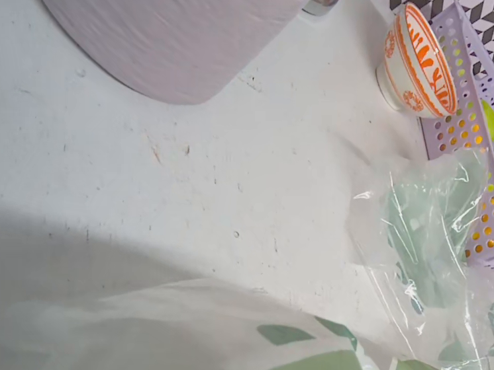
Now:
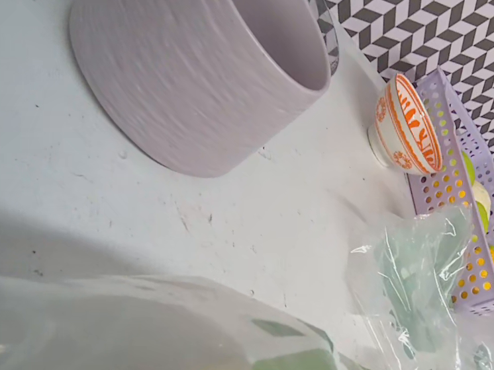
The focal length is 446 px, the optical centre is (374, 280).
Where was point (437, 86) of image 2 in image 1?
[454, 21]
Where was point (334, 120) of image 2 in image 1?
[337, 55]
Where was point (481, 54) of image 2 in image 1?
out of view
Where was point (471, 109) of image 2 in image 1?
[493, 51]
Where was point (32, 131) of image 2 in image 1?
out of view
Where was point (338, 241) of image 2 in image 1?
[339, 186]
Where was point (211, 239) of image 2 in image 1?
[188, 173]
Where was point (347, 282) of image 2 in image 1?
[349, 229]
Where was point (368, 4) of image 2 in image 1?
out of view
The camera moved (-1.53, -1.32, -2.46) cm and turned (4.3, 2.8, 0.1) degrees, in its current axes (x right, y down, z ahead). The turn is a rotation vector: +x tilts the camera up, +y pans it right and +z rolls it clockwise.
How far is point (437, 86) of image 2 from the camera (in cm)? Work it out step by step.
In image 1: (454, 21)
Lens distortion: small, but non-square pixels can throw off triangulation
Depth ≈ 59.2 cm
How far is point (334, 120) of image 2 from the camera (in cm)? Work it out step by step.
In image 1: (337, 55)
Lens distortion: small, but non-square pixels can throw off triangulation
Depth ≈ 47.2 cm
